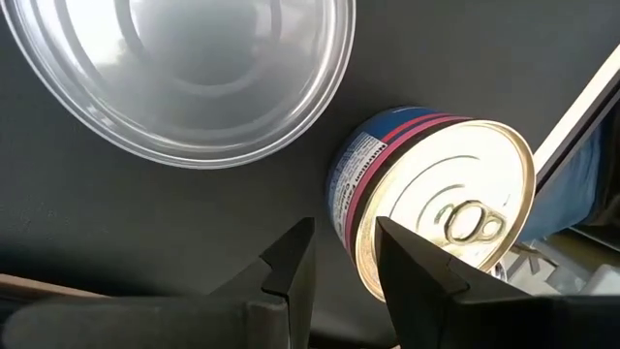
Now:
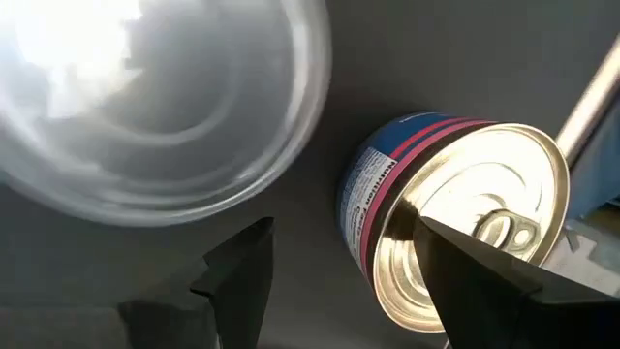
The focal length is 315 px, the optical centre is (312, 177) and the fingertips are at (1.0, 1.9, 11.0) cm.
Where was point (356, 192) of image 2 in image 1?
[347, 171]
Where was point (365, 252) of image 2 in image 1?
[350, 226]
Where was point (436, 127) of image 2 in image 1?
[424, 118]
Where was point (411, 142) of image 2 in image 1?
[401, 130]
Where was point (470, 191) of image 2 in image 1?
[447, 180]
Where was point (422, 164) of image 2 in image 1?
[408, 149]
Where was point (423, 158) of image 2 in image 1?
[410, 143]
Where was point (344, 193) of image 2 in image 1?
[335, 172]
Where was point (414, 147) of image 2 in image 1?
[403, 134]
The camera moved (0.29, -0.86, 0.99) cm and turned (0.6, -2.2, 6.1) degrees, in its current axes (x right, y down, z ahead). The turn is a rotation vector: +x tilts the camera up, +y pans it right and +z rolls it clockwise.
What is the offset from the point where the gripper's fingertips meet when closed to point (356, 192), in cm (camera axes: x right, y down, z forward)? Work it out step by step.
In image 1: (347, 171)
Lens distortion: small
Without the rotation = (347, 171) rotated by (-0.6, 2.2, -6.1) degrees = (359, 170)
Parallax in y = 170 - 192 = -22 px
Pixels from centre = 170 - 177 = -7 px
Depth = (focal length * move down - pixels from centre * move ahead) / parallax = (315 * (-0.86) - (-7) * 0.99) / (-22) = (-270.9 - (-6.93)) / (-22) = -263.97 / (-22) = 12.0 cm
Right of the camera = (x - centre x) * depth / focal length = (356 - 312) * 12.0 / 315 = 1.7 cm
Down from the camera = (y - centre y) * depth / focal length = (192 - 177) * 12.0 / 315 = 0.6 cm
Offset = (right, down, depth) - fingertips = (1.7, 0.6, 12.0) - (1.0, 1.9, 11.0) = (0.7, -1.3, 1.0) cm
If I closed now, would that point be between the fingertips? maybe
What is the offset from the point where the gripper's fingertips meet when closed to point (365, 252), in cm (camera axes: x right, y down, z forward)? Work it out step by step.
In image 1: (350, 226)
Lens distortion: small
Without the rotation = (350, 226) rotated by (-0.6, 2.2, -6.1) degrees = (368, 225)
Parallax in y = 225 - 252 = -27 px
Pixels from centre = 225 - 177 = 48 px
Depth = (focal length * move down - pixels from centre * move ahead) / parallax = (315 * (-0.86) - 48 * 0.99) / (-27) = (-270.9 - 47.52) / (-27) = -318.42 / (-27) = 11.8 cm
Right of the camera = (x - centre x) * depth / focal length = (365 - 312) * 11.8 / 315 = 2.0 cm
Down from the camera = (y - centre y) * depth / focal length = (252 - 177) * 11.8 / 315 = 2.8 cm
Offset = (right, down, depth) - fingertips = (2.0, 2.8, 11.8) - (1.0, 1.9, 11.0) = (1.0, 0.9, 0.8) cm
If I closed now, would that point be between the fingertips? maybe
